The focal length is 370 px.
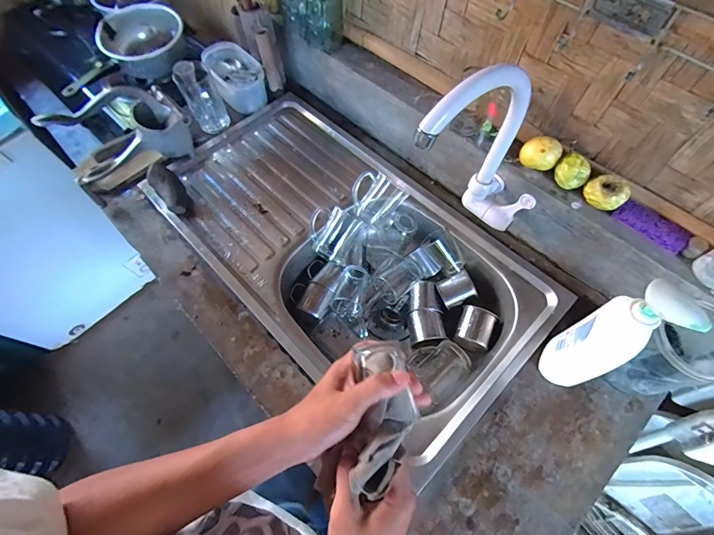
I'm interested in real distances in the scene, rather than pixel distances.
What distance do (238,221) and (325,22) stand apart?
41.4 cm

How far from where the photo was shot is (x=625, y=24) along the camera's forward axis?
11.94 inches

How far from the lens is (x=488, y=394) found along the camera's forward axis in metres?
0.543

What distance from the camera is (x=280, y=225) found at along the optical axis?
696mm

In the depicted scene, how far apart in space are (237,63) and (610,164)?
2.601 ft

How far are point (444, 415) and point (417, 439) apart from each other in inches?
2.08

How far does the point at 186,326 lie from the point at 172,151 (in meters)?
0.953

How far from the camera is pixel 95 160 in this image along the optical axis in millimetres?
771

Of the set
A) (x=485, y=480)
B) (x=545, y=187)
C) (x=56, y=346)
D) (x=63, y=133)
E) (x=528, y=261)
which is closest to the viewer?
(x=485, y=480)

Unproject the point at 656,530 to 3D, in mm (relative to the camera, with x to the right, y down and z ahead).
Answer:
(569, 499, 694)

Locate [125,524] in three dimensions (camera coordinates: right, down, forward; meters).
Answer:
(-0.201, 0.223, 0.317)

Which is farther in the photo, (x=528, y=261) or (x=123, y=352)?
(x=123, y=352)

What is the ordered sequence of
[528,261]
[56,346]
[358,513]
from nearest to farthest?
1. [358,513]
2. [528,261]
3. [56,346]

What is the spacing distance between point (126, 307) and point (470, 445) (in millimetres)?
1572

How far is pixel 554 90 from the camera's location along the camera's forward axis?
0.561 m

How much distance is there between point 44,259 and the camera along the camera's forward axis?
1349mm

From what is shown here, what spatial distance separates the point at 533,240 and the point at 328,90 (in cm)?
54.6

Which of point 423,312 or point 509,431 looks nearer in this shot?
point 509,431

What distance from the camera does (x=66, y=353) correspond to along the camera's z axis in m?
1.513

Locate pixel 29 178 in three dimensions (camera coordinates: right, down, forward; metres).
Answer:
(-0.927, -0.253, 1.035)

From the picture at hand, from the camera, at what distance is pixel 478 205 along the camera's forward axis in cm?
59.2

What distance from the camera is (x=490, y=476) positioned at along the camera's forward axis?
50.3cm

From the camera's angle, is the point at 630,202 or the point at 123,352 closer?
the point at 630,202
